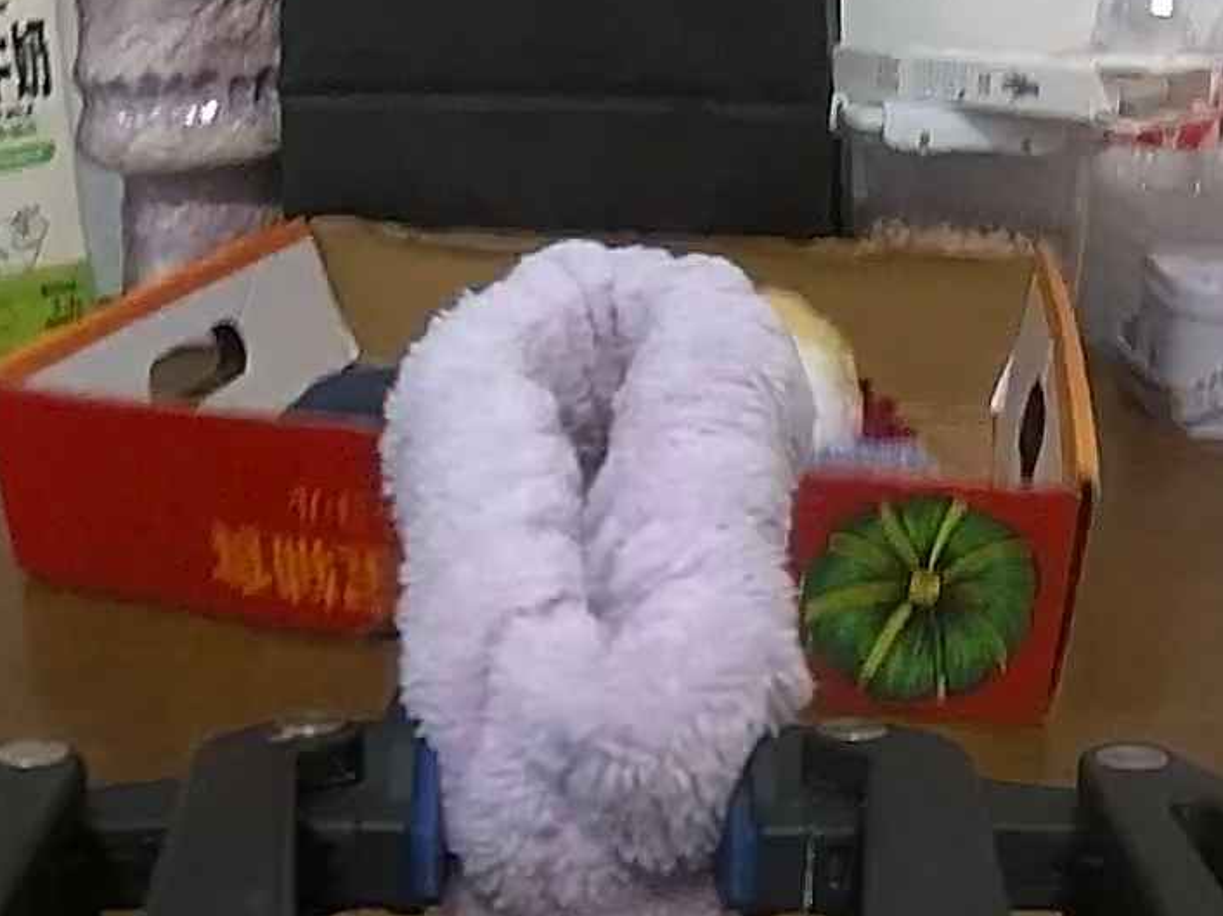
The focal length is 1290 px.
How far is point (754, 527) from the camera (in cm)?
11.9
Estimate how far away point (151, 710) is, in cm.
33.2
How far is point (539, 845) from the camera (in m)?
0.10
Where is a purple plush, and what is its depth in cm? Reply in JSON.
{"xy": [572, 738], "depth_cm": 9.9}
